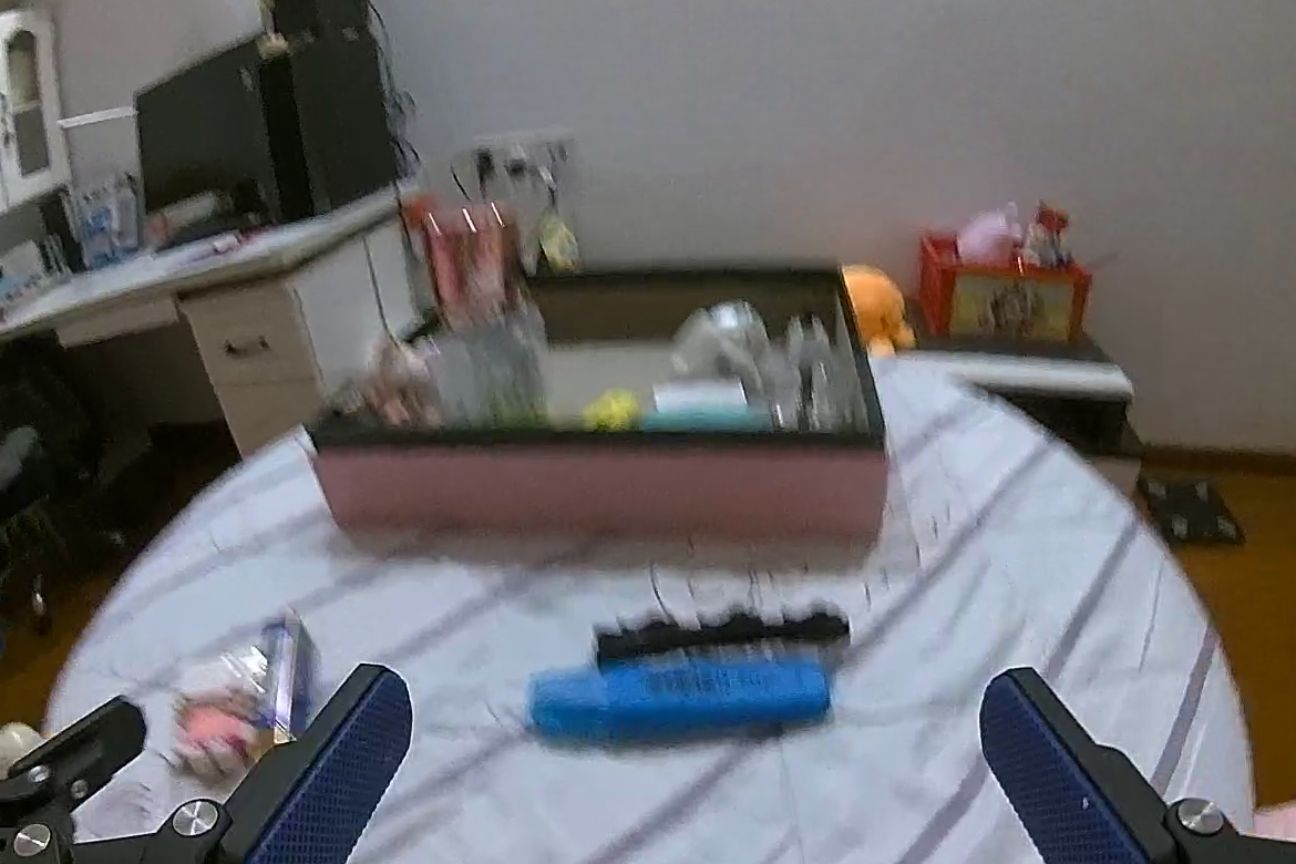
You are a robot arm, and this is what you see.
1. In the real world, how long is the blue marker in cm? Digits only.
10.1
2. Need depth of the red crate from the camera. Answer in cm. Digits only.
115.7
